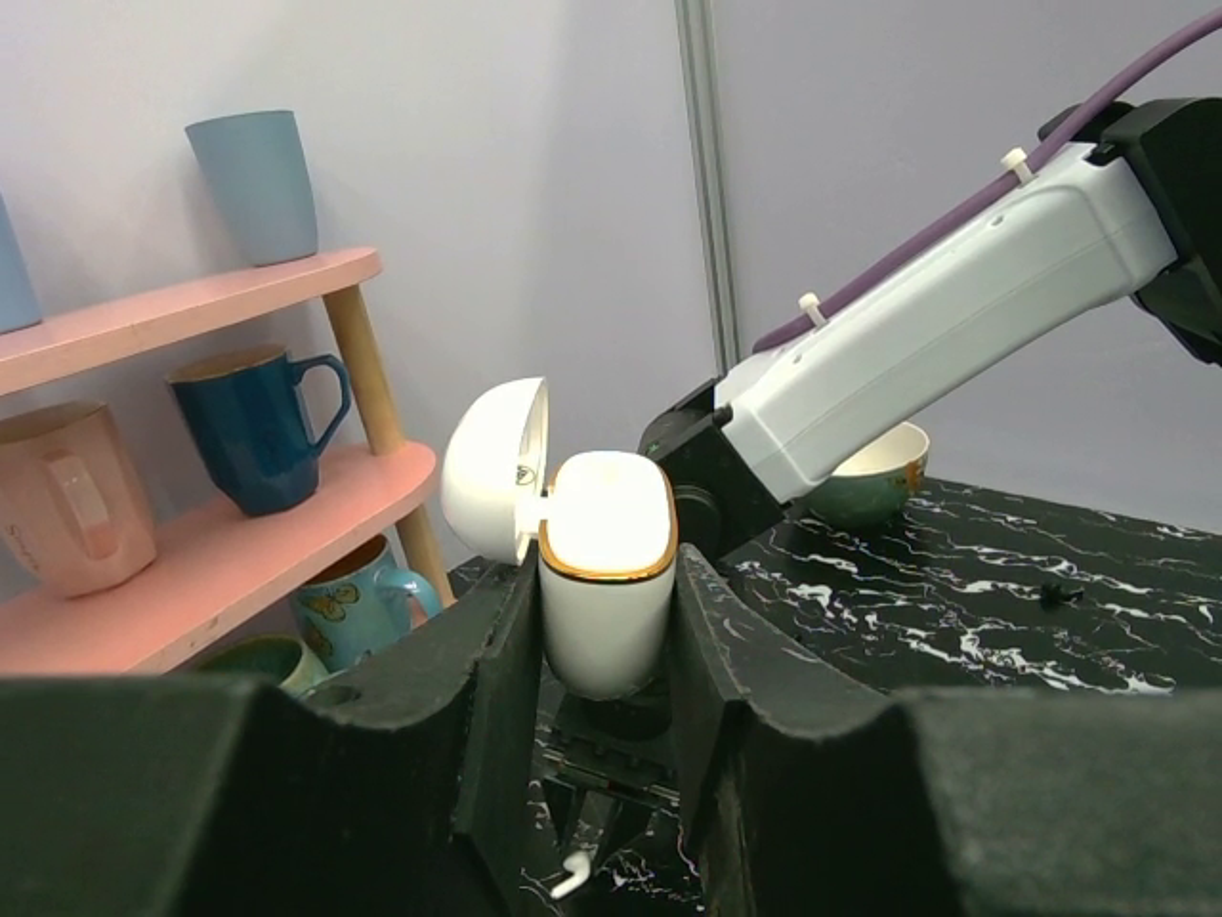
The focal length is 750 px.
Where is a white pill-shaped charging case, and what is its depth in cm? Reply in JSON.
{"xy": [604, 524], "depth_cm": 12.4}
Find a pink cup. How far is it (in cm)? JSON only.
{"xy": [79, 530], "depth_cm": 43.8}
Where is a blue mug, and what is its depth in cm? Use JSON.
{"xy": [239, 400], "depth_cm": 50.5}
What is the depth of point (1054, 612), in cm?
60.2
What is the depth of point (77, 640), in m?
0.42
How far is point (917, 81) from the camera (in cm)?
75.9
